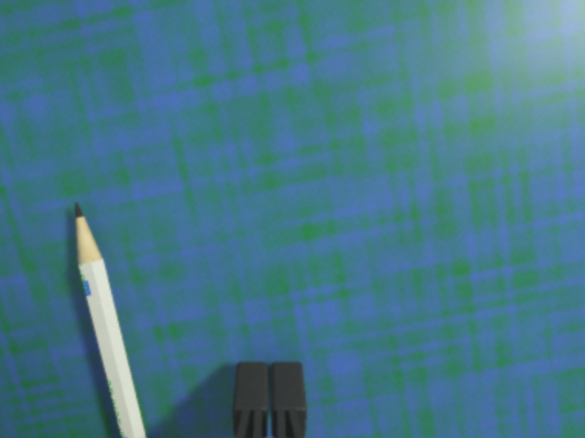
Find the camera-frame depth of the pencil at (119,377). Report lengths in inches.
4.5in

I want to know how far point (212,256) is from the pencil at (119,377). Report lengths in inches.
1.9in

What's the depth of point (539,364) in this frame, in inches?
5.1in

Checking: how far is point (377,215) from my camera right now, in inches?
4.7in

